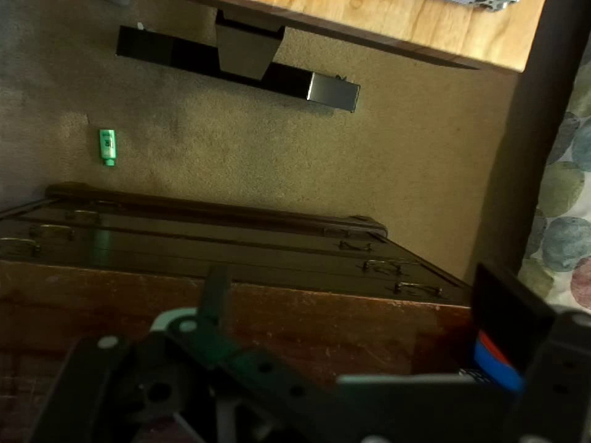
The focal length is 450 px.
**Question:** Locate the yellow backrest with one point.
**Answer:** Not in the image.

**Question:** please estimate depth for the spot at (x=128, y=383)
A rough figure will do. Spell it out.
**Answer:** Ten centimetres.

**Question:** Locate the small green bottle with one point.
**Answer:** (x=107, y=147)

